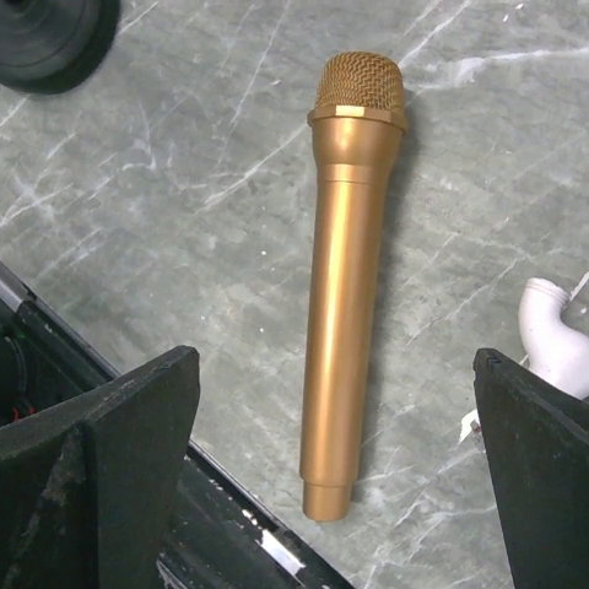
> What's the left-right separation from the fingertips to the gold microphone located at (357, 119)?
0.7 centimetres right
> The gold microphone located at (357, 119) — depth?
roughly 24.7 centimetres
